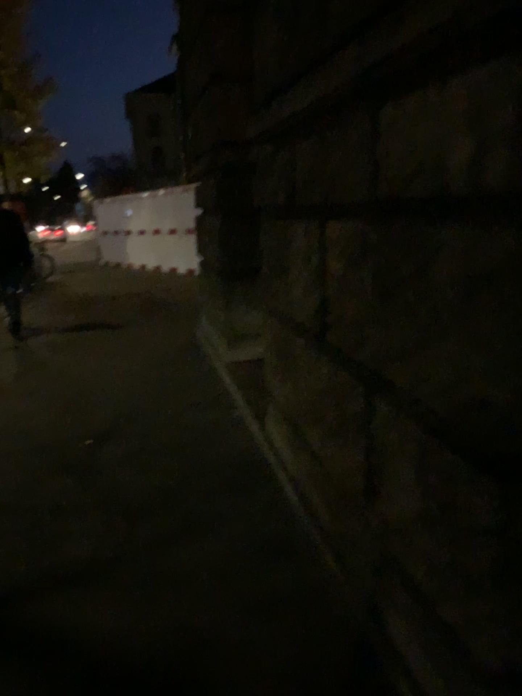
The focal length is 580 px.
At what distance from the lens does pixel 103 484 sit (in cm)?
306

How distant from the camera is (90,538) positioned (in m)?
2.54

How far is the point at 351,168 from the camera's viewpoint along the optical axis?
1895mm

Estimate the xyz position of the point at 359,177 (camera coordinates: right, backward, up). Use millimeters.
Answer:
(309, -1816, 510)

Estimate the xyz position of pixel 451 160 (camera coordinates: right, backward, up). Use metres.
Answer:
(0.42, -1.27, 0.39)

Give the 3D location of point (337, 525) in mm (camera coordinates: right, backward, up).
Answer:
(300, -2266, -717)

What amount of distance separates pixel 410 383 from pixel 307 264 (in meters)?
0.97

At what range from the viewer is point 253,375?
4.34 m

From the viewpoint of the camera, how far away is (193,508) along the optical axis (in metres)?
2.74

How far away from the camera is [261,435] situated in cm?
352

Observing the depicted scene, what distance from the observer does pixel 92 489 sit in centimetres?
300

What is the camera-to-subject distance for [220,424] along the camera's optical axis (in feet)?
12.6

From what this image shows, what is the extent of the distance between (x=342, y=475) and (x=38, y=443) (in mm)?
2288

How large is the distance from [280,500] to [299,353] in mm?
723

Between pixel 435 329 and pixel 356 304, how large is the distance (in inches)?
20.8

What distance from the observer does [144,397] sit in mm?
4523
